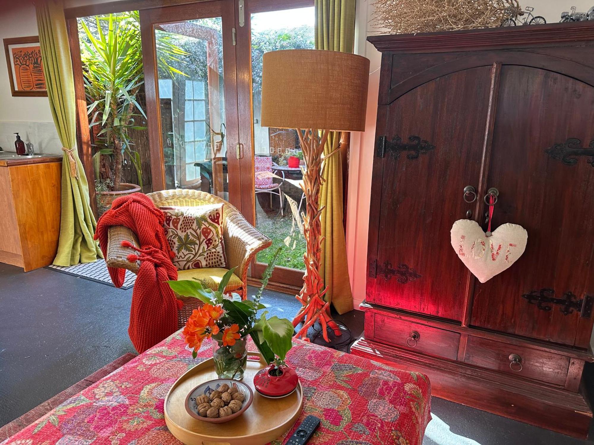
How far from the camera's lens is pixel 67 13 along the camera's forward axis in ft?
11.7

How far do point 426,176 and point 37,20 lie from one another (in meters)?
3.56

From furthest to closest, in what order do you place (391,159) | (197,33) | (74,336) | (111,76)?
(111,76) > (197,33) > (74,336) > (391,159)

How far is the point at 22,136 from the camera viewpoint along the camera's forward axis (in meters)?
4.08

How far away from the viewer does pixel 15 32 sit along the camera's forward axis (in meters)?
3.82

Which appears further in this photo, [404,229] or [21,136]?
[21,136]

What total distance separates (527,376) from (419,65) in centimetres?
145

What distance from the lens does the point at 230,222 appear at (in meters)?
2.58

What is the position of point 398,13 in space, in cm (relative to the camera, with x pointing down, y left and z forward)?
(-93, -45, 186)

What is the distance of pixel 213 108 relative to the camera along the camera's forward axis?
3127 mm

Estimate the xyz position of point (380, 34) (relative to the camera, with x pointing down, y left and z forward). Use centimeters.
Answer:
(-101, -45, 224)

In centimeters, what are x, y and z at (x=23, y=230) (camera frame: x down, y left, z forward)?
(7, 227, 346)

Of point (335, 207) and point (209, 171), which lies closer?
point (335, 207)

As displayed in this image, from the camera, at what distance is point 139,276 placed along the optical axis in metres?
2.05

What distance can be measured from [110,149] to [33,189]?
900mm

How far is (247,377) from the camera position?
4.58 ft

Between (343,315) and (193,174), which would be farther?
(193,174)

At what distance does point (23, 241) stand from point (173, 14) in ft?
7.25

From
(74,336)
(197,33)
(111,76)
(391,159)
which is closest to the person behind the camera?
(391,159)

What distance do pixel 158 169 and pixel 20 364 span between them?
1.78m

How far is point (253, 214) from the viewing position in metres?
3.18

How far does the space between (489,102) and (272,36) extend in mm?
1664

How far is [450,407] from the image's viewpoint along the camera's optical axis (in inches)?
76.4
